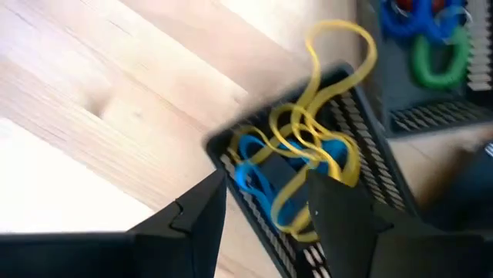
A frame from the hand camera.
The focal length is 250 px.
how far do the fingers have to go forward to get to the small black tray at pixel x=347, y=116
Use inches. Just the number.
3.7
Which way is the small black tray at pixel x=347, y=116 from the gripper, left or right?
right
